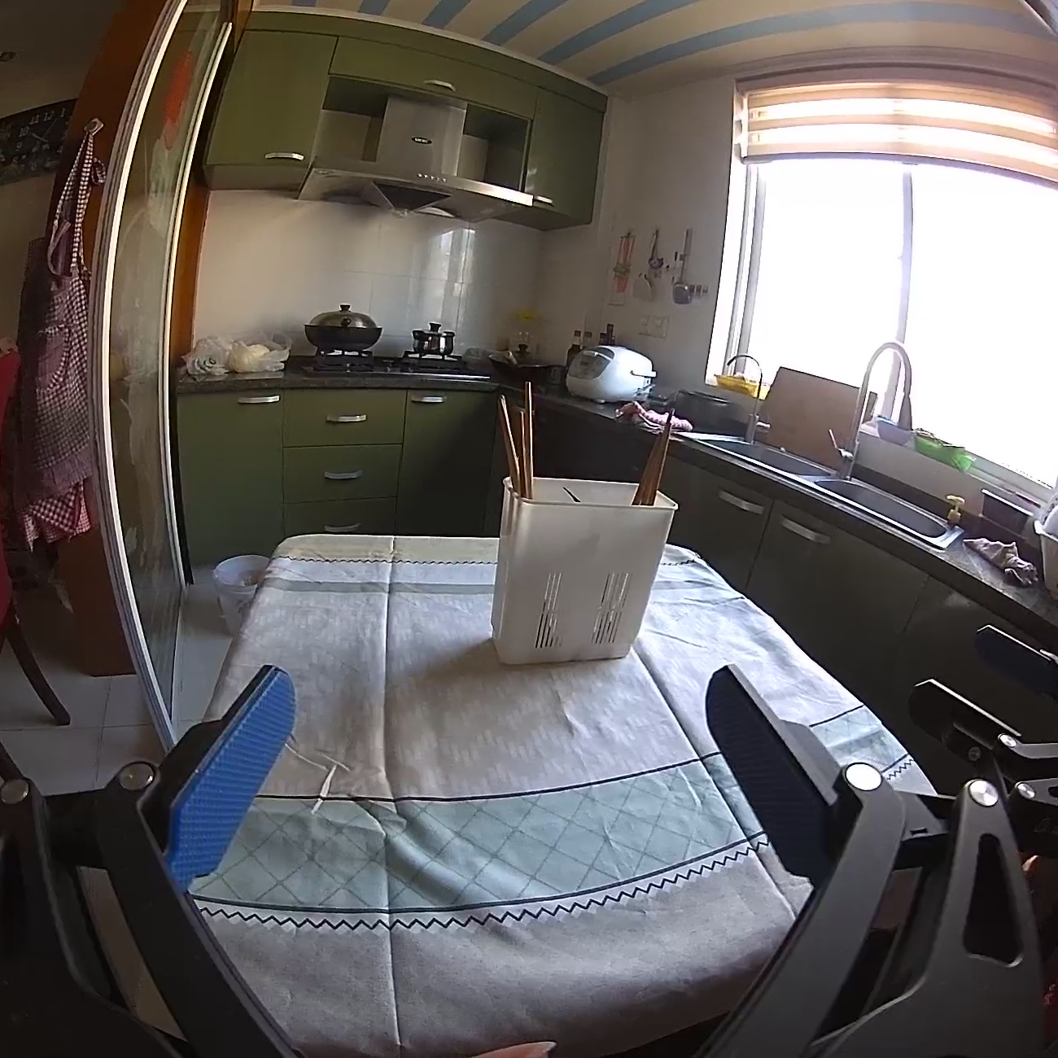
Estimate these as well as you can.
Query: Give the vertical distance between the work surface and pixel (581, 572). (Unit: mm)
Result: 97
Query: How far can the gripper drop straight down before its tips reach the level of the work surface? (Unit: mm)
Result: 194
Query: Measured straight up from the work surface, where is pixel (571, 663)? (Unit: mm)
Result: 0
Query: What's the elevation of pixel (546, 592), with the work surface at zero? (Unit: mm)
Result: 77
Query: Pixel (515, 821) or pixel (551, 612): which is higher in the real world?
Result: pixel (551, 612)
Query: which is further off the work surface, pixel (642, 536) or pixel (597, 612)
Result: pixel (642, 536)
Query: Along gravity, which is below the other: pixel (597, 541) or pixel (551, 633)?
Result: pixel (551, 633)
